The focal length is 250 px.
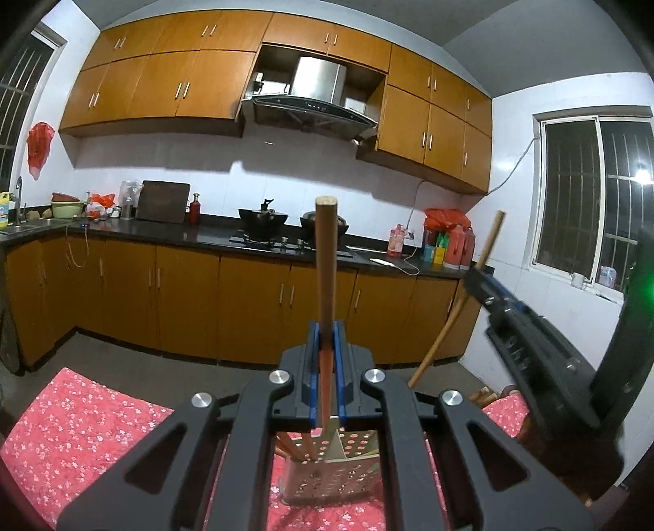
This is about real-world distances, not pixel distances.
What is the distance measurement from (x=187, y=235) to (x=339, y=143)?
1.28m

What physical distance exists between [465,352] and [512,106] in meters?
2.22

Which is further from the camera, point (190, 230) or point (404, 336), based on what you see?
point (404, 336)

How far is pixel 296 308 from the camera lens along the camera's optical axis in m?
1.38

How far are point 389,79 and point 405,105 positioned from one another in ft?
0.78

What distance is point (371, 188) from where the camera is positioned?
1.91 metres

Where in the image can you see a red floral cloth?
(82,425)

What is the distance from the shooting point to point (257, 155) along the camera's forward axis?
1.65m

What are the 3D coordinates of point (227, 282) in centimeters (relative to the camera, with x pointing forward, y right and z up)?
(125.3, -51.9, -8.6)

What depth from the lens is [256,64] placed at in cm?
122.5

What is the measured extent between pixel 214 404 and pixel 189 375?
1.47 meters

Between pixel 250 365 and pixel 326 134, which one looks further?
pixel 326 134

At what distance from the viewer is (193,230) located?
1.43m

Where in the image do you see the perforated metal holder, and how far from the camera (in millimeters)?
(327, 470), 200 millimeters

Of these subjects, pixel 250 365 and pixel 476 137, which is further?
pixel 476 137

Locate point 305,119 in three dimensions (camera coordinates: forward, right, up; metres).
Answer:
(1.420, -0.132, 0.951)

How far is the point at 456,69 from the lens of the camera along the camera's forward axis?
1.45 meters

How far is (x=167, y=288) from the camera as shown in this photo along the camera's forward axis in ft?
3.85

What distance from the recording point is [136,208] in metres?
1.44
